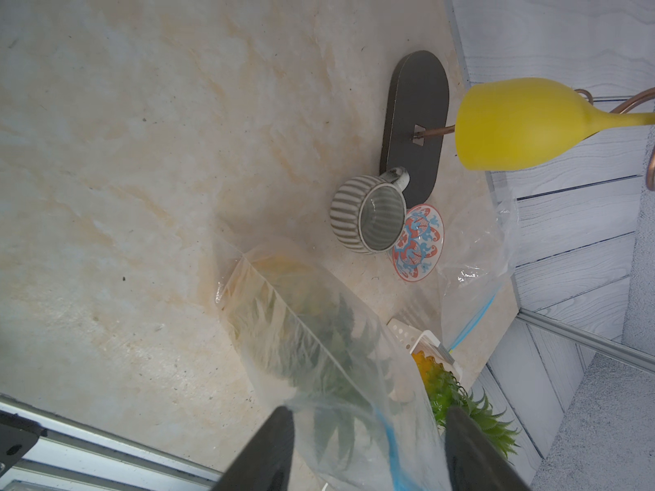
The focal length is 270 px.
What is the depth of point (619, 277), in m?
0.612
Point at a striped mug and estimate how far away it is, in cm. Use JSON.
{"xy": [358, 200], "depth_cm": 33.9}
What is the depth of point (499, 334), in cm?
83.9
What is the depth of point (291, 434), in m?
0.091
